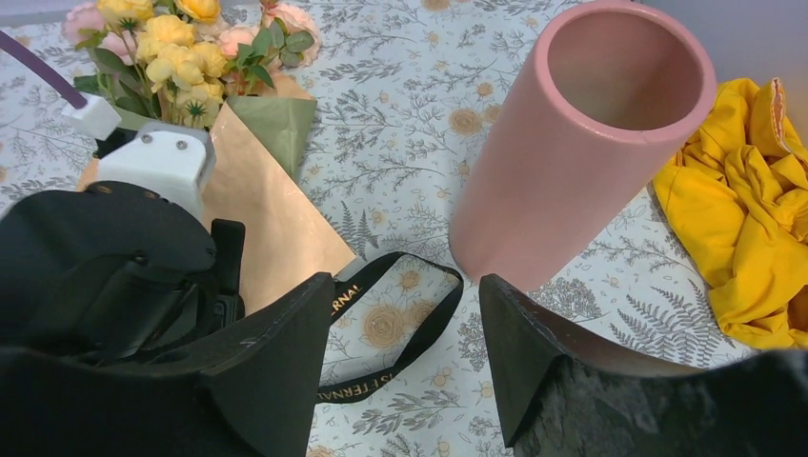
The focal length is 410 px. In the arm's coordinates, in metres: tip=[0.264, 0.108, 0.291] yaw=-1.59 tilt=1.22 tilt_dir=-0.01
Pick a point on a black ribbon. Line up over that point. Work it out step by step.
Black ribbon: pixel (352, 390)
Going straight down, the gripper lands at: (413, 347)
Offset right in the picture: about -0.058 m
Offset up in the picture: about -0.040 m
Picture right, in the arm's axes = (cos(yaw), sin(yaw)) = (cos(-1.59), sin(-1.59)) = (-0.019, -1.000)
Picture up, in the arm's axes = (-sin(yaw), cos(yaw)) = (1.000, -0.019)
Move = offset right * picture right + offset up * picture up = -0.058 * (-0.019, -1.000) + (-0.040) * (1.000, -0.019) = (-0.039, 0.059) m
New position = tip + move = (0.264, 0.108) + (-0.039, 0.059) = (0.225, 0.167) m
Distance to move = sqrt((-0.039)^2 + 0.059^2) = 0.071 m
Already lined up (within 0.02 m)? 0.071 >= 0.02, so no
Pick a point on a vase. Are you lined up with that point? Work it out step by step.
Vase: pixel (607, 105)
Going straight down, the gripper lands at: (413, 347)
Offset right in the picture: about 0.127 m
Offset up in the picture: about 0.133 m
Picture right, in the arm's axes = (cos(yaw), sin(yaw)) = (cos(-1.59), sin(-1.59)) = (-0.019, -1.000)
Picture up, in the arm's axes = (-sin(yaw), cos(yaw)) = (1.000, -0.019)
Move = offset right * picture right + offset up * picture up = 0.127 * (-0.019, -1.000) + 0.133 * (1.000, -0.019) = (0.131, -0.130) m
New position = tip + move = (0.264, 0.108) + (0.131, -0.130) = (0.395, -0.022) m
Distance to move = sqrt(0.131^2 + (-0.130)^2) = 0.185 m
Lined up (within 0.02 m)? 0.185 >= 0.02, so no
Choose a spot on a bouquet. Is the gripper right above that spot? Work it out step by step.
Bouquet: pixel (177, 61)
Going straight down, the gripper lands at: (413, 347)
Offset right in the picture: about -0.254 m
Offset up in the picture: about 0.294 m
Picture right, in the arm's axes = (cos(yaw), sin(yaw)) = (cos(-1.59), sin(-1.59)) = (-0.019, -1.000)
Picture up, in the arm's axes = (-sin(yaw), cos(yaw)) = (1.000, -0.019)
Move = offset right * picture right + offset up * picture up = -0.254 * (-0.019, -1.000) + 0.294 * (1.000, -0.019) = (0.299, 0.248) m
New position = tip + move = (0.264, 0.108) + (0.299, 0.248) = (0.563, 0.356) m
Distance to move = sqrt(0.299^2 + 0.248^2) = 0.388 m
Lined up (within 0.02 m)? 0.388 >= 0.02, so no
